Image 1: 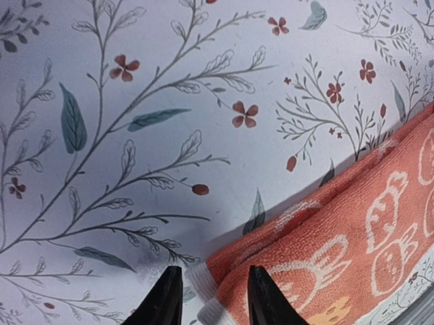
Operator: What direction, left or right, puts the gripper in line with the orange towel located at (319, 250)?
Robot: right
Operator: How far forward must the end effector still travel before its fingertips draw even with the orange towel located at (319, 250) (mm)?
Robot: approximately 11 mm
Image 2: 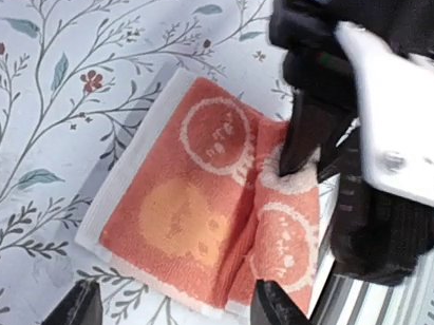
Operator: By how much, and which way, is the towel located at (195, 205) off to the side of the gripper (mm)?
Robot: right 10 mm
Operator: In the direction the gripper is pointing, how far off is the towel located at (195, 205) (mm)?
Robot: approximately 92 mm
